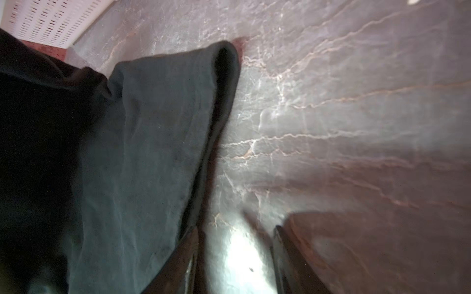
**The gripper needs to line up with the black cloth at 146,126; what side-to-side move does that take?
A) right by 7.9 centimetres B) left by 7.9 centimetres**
B)

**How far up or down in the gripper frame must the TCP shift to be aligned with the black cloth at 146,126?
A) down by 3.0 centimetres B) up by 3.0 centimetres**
B)

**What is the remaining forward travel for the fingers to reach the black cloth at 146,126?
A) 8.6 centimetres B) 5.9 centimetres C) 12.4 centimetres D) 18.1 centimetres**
A)

